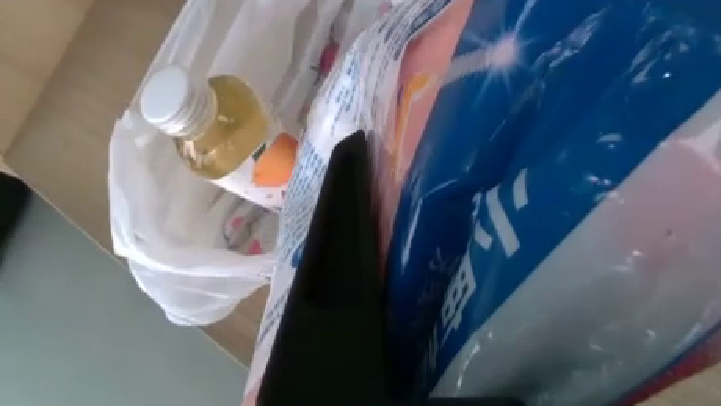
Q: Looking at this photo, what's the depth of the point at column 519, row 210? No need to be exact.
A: 6 centimetres
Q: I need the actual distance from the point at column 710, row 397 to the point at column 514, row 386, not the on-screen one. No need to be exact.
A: 30 centimetres
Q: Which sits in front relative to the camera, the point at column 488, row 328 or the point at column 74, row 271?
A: the point at column 488, row 328
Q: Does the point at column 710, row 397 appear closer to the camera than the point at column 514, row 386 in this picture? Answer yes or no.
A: no
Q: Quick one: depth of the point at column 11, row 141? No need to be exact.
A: 68 centimetres
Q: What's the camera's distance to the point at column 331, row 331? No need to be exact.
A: 7 centimetres
